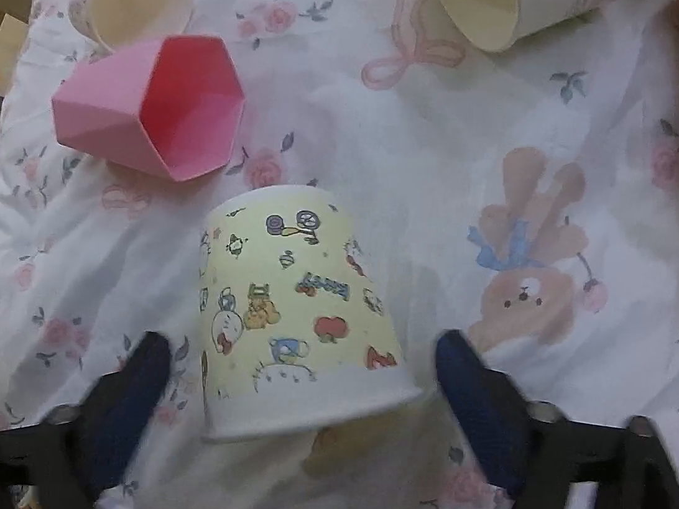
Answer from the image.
[request] Hey, how wide's the yellow cartoon cup, in centimetres?
[reply] 5.2 centimetres
[request] Which one is farther, camera-wise: the yellow cartoon cup or the white floral bed sheet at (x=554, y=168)?
[reply] the white floral bed sheet
[request] How much distance lies between the white floral bed sheet at (x=554, y=168) and the yellow cartoon cup at (x=298, y=340), point to point, in centimetres?
[reply] 11.4 centimetres
